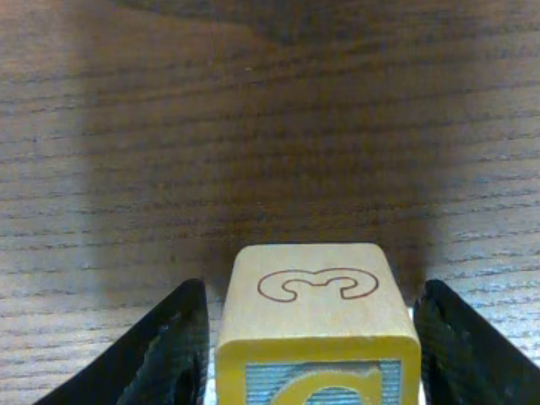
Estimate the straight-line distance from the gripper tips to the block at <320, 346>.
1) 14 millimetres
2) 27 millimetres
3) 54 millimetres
2) 27 millimetres
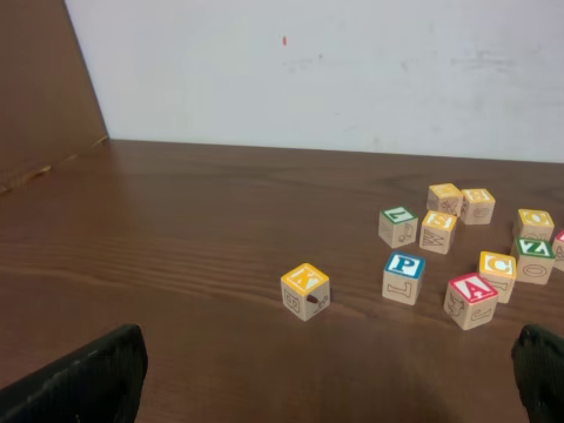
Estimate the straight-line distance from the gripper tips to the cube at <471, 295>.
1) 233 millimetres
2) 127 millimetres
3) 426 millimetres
1) 233 millimetres
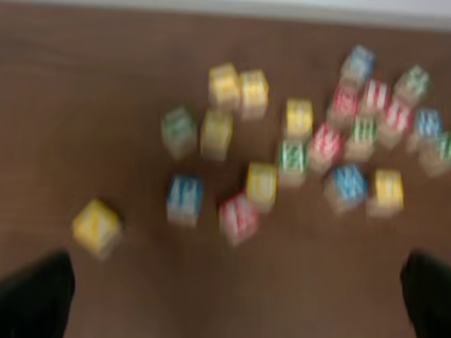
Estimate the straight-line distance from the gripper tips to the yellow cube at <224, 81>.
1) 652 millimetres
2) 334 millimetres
2) 334 millimetres
